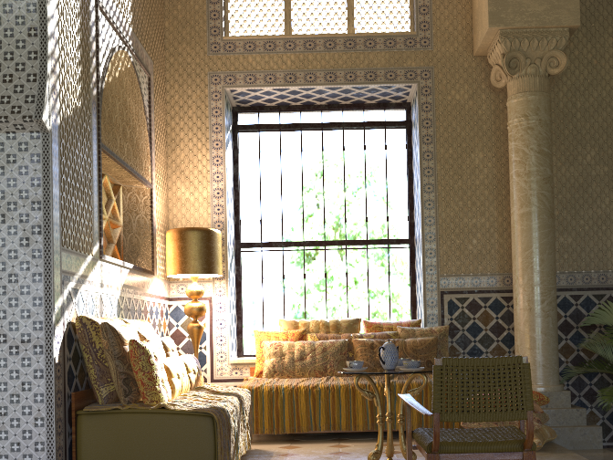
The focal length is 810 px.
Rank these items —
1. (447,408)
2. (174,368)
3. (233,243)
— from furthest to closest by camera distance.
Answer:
(233,243) > (174,368) > (447,408)

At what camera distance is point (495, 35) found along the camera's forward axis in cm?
1117

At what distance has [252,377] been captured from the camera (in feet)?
36.0

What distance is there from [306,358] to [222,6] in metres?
5.30

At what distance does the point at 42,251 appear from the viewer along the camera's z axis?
674 centimetres

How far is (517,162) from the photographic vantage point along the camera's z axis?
10952mm

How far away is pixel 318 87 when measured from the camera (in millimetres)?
12072

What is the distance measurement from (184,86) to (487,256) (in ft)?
16.5

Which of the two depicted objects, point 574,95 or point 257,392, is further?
point 574,95

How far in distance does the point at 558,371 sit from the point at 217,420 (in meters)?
5.61

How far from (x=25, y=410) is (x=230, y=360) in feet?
16.6

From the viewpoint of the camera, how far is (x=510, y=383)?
5.10 meters

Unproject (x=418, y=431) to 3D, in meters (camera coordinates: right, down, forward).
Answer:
(0.81, 1.45, 5.72)

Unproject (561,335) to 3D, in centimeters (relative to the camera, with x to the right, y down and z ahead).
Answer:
(367, 151, 1145)

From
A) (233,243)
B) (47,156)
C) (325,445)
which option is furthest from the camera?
(233,243)

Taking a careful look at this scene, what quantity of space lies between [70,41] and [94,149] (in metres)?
1.08

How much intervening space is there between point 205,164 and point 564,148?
521 cm

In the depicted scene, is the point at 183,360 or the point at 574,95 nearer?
the point at 183,360

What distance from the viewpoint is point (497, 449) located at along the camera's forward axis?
520cm

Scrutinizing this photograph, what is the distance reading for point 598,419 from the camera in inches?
444

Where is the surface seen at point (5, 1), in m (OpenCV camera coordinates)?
(-2.48, -1.87, 6.98)

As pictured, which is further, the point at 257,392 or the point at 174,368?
the point at 257,392

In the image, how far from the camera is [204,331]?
1161cm
